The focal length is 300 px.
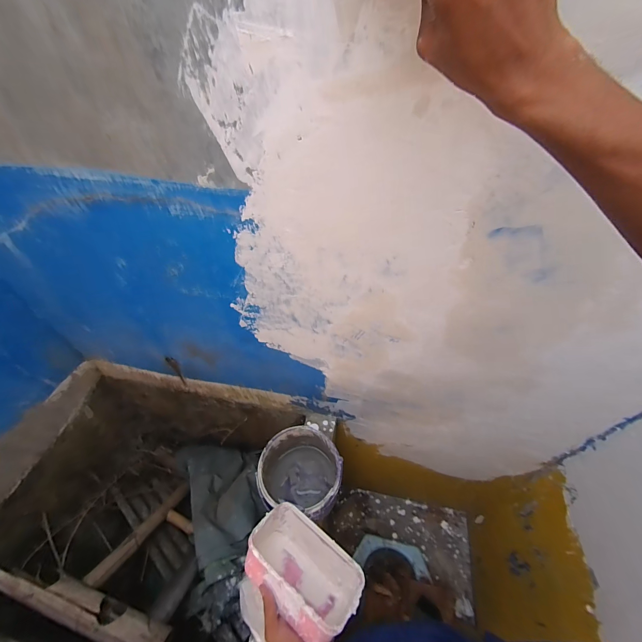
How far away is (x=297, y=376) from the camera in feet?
2.659

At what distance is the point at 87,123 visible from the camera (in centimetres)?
42.5

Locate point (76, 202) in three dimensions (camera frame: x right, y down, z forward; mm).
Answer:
(-432, -208, 535)

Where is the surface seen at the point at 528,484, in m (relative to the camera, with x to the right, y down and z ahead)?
(0.655, 0.518, 0.958)

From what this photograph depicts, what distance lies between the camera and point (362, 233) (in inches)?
17.86

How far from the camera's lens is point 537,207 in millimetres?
370

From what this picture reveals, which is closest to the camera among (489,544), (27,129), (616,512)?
(27,129)

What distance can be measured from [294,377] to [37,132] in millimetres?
670

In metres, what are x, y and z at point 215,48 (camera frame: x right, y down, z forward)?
(-0.115, -0.295, 0.328)

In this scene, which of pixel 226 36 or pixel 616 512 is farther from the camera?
pixel 616 512

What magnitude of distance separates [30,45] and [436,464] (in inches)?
50.10

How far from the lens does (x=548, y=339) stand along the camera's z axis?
0.540 m

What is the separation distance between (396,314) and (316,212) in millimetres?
240

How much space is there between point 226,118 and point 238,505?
114.6 centimetres

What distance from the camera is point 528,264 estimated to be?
436mm

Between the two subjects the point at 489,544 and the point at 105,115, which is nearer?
the point at 105,115

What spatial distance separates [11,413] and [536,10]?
1.211 meters

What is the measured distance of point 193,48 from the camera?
332 mm

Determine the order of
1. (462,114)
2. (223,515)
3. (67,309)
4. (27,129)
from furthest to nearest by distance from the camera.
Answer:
(223,515), (67,309), (27,129), (462,114)

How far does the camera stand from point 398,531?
1.360 metres

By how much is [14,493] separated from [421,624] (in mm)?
1403

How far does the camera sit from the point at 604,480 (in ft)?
2.366

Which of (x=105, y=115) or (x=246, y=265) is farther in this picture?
(x=246, y=265)
